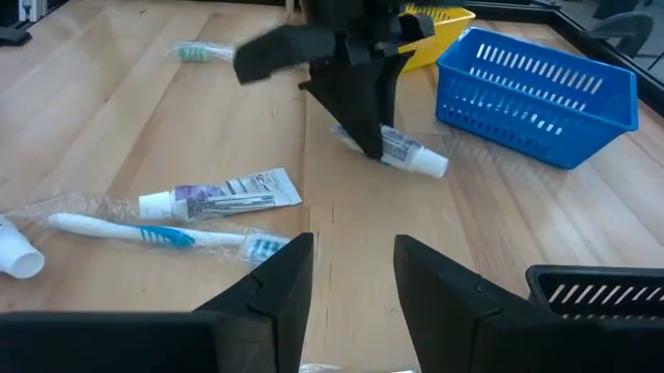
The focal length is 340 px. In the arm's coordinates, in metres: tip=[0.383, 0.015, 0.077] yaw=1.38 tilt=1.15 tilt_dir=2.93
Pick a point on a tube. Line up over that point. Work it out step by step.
Tube: pixel (224, 197)
Going straight down, the gripper lands at: (338, 348)
Offset right in the image ~ -0.074 m
Offset up in the image ~ 0.082 m
Image right, in the arm's axes = (cos(yaw), sin(yaw)) = (cos(1.38), sin(1.38)) = (0.190, 0.982)
Image up, in the arm's axes = (-sin(yaw), cos(yaw)) = (-0.982, 0.190)
Move = offset right * image right + offset up * image up = -0.074 * (0.190, 0.982) + 0.082 * (-0.982, 0.190) = (-0.095, -0.057) m
New position = tip + move = (0.383, 0.015) + (-0.095, -0.057) = (0.288, -0.042) m
Length of the move = sqrt((-0.095)**2 + (-0.057)**2) = 0.111 m
Already lined up (within 0.02 m)? 0.111 >= 0.02, so no
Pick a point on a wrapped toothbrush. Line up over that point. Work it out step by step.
Wrapped toothbrush: pixel (156, 233)
Going straight down, the gripper lands at: (338, 348)
Offset right in the image ~ -0.110 m
Offset up in the image ~ 0.058 m
Image right, in the arm's axes = (cos(yaw), sin(yaw)) = (cos(1.38), sin(1.38)) = (0.190, 0.982)
Image up, in the arm's axes = (-sin(yaw), cos(yaw)) = (-0.982, 0.190)
Move = offset right * image right + offset up * image up = -0.110 * (0.190, 0.982) + 0.058 * (-0.982, 0.190) = (-0.078, -0.097) m
New position = tip + move = (0.383, 0.015) + (-0.078, -0.097) = (0.305, -0.082) m
Length of the move = sqrt((-0.078)**2 + (-0.097)**2) = 0.124 m
Already lined up (within 0.02 m)? 0.124 >= 0.02, so no
